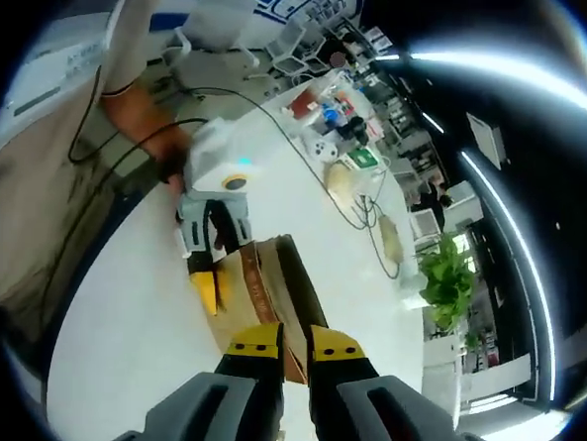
1. Point to any box, then give the depth in cm.
column 269, row 277, 14.5 centimeters
2. For this image, determine the depth of the spot at column 408, row 95.
439.6 centimeters
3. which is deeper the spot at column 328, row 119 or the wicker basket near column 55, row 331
not found
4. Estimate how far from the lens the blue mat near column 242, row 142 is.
no blue mat in this image
